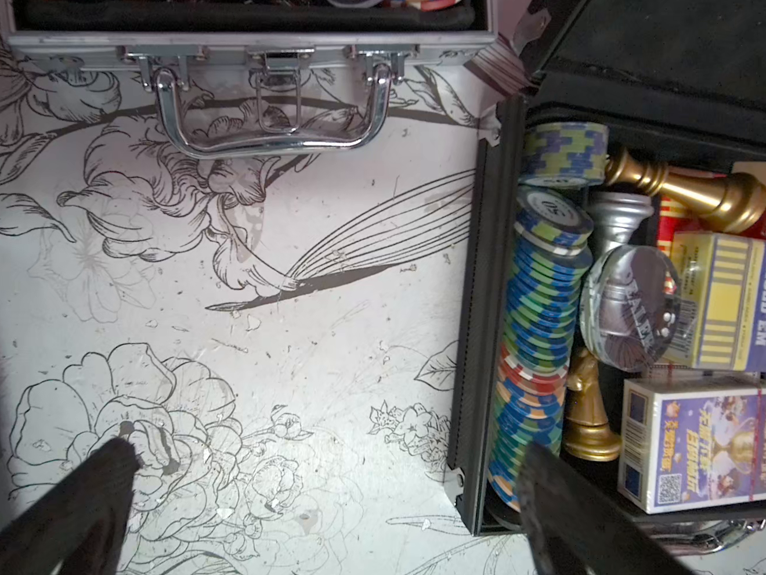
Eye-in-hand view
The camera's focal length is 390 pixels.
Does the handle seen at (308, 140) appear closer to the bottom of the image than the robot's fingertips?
No.
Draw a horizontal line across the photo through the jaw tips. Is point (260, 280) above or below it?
Above.
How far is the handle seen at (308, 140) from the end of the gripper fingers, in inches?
About 5.2 inches.
